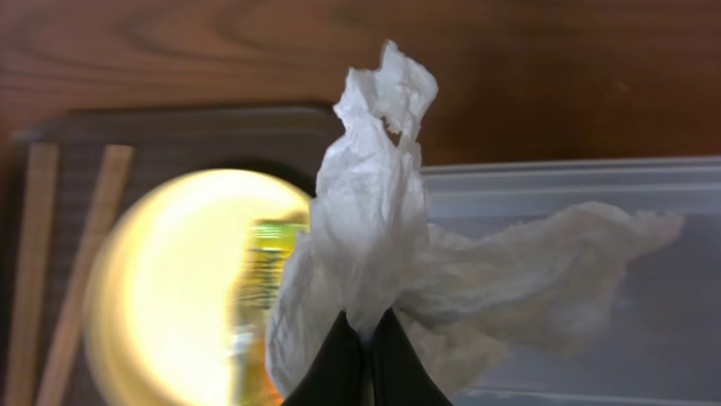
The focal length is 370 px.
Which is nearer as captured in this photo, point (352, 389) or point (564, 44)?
point (352, 389)

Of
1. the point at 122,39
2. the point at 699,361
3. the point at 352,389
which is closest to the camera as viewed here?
the point at 352,389

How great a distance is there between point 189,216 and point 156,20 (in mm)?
176

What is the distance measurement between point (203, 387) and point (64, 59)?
299 millimetres

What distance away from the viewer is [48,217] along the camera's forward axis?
0.960 ft

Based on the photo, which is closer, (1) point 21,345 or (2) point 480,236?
(2) point 480,236

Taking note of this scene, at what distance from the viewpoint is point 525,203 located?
24.9cm

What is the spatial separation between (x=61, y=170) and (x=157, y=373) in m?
0.181

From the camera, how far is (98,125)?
29.2cm

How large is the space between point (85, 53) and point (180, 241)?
193mm

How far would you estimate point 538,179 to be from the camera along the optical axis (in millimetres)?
251

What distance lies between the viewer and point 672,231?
0.775ft

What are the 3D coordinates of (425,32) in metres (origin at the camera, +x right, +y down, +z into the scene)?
(0.049, -0.128, 0.279)

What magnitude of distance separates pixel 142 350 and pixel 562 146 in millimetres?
329

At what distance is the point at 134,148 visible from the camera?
0.291 meters

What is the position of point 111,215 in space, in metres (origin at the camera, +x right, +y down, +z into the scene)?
(-0.193, 0.009, 0.286)

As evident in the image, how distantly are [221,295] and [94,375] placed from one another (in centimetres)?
11.3

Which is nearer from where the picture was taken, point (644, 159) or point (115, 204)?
point (644, 159)

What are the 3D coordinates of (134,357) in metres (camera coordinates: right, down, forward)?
(-0.162, 0.111, 0.265)

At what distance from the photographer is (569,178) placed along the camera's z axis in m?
0.249

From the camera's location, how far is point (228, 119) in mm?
280

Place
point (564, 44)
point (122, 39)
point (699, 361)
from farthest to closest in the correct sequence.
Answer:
point (122, 39) → point (564, 44) → point (699, 361)

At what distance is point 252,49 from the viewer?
0.295m
